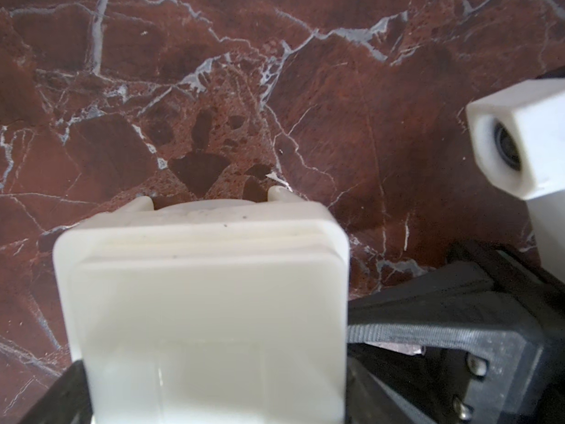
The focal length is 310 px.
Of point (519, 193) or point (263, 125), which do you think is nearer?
point (519, 193)

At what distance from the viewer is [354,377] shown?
9.1 cm

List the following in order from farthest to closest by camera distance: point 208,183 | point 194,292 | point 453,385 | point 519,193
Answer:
point 208,183 > point 453,385 > point 519,193 > point 194,292

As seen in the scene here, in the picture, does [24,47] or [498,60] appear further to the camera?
[498,60]

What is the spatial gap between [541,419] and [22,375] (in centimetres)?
26.0

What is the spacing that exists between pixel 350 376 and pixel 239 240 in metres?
0.049

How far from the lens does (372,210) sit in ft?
0.615

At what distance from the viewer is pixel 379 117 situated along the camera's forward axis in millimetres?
177

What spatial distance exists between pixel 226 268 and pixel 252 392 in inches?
1.24

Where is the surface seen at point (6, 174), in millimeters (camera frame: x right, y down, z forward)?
(-155, -20, 145)

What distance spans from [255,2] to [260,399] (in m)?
0.160

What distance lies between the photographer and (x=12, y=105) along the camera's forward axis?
0.139m

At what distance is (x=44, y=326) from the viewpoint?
167mm

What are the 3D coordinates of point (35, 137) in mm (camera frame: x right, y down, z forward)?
(-135, -38, 145)

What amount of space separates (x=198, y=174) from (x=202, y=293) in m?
0.105

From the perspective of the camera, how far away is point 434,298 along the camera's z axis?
145 millimetres

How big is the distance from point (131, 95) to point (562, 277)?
0.207 metres

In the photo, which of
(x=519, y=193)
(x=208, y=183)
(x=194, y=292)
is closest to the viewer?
(x=194, y=292)

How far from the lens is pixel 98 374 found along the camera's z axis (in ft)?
0.241

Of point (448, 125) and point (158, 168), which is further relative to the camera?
point (448, 125)

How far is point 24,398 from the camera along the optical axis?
175 mm

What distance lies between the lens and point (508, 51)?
7.14 inches

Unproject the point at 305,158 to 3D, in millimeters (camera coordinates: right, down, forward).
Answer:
(10, -27, 174)
